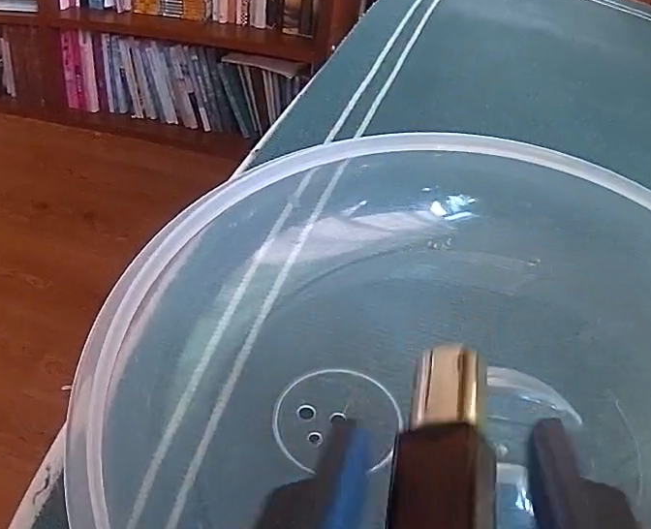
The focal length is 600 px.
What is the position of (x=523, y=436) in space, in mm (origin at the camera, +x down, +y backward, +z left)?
(51, -163, -57)

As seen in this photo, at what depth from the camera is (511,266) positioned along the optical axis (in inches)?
8.33

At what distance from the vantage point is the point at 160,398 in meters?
0.157

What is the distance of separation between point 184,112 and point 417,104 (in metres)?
1.292

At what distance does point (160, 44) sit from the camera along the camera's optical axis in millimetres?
1367

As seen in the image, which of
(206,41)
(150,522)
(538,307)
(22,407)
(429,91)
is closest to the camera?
(150,522)

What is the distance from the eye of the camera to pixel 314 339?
186 mm

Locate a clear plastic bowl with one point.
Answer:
(98, 357)

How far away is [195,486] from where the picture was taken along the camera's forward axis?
15.0cm

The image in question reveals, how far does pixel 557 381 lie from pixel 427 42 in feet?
0.836

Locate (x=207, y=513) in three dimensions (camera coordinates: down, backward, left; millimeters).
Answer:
(64, -144, 33)

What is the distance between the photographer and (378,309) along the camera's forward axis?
0.643ft

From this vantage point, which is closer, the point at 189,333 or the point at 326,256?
the point at 189,333

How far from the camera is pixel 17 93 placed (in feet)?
5.223

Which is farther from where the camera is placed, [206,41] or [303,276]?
[206,41]

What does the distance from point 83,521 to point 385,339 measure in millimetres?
110

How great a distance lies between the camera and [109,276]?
1.175 metres

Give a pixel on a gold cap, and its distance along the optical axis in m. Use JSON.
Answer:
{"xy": [449, 388], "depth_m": 0.120}

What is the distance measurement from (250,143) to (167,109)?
0.251m
